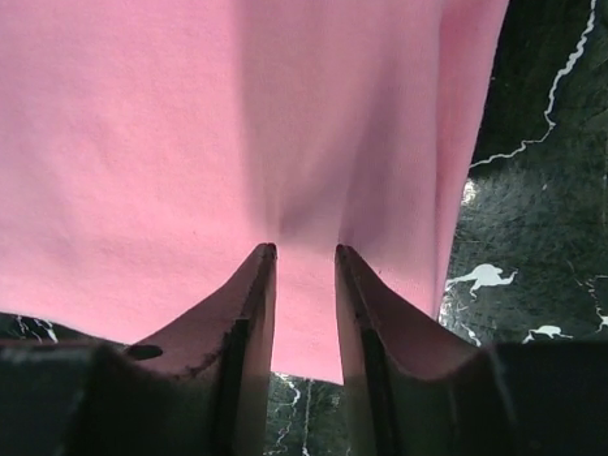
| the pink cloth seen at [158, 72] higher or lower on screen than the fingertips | higher |
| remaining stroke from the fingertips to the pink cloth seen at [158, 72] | 1.2 inches |
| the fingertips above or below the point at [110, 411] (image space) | above |
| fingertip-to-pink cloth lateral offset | left by 1.5 inches |
